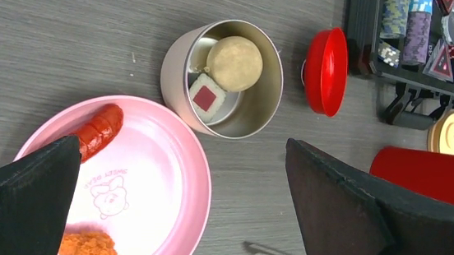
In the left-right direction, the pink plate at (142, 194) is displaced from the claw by 4.3 centimetres left.
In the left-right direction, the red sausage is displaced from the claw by 7.7 centimetres left.
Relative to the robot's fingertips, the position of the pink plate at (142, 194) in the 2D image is lower.
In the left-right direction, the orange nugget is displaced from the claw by 8.6 centimetres left.
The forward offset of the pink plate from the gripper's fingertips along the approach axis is 7.7 centimetres.
